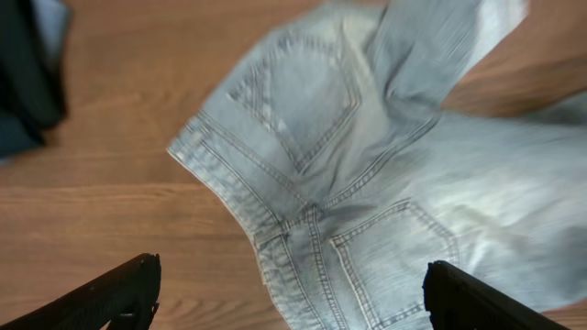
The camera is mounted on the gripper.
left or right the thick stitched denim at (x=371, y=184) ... right
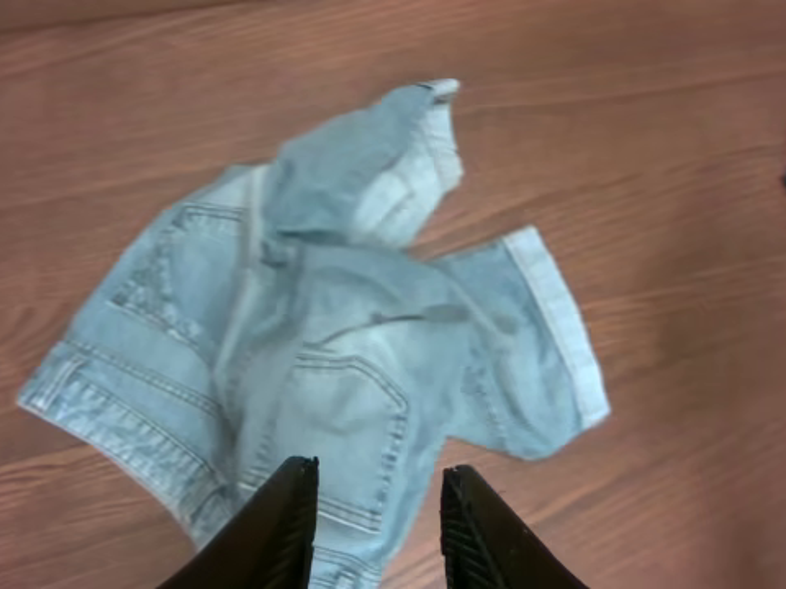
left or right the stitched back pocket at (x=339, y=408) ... left
